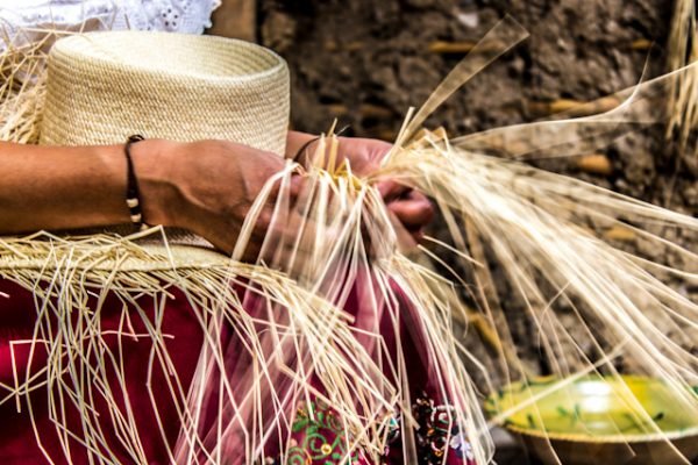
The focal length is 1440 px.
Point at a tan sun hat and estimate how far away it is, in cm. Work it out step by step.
Location: (163, 95)
Endpoints: (47, 93), (289, 98)
Size in the image = √((289 − 47)² + (98 − 93)²) = 242 px
Actual size ≈ 16.4 cm
Distance = focal length × actual size / size in the image = 1440 × 16.4 / 242 = 97.6 cm
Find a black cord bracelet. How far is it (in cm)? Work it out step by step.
Location: (133, 186)
Endpoints: (129, 136), (139, 229)
Size in the image = √((139 − 129)² + (229 − 136)²) = 94 px
Actual size ≈ 6.0 cm
Distance = focal length × actual size / size in the image = 1440 × 6.0 / 94 = 91.9 cm
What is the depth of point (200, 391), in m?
0.893
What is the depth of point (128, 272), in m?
0.907
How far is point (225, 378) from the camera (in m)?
0.889
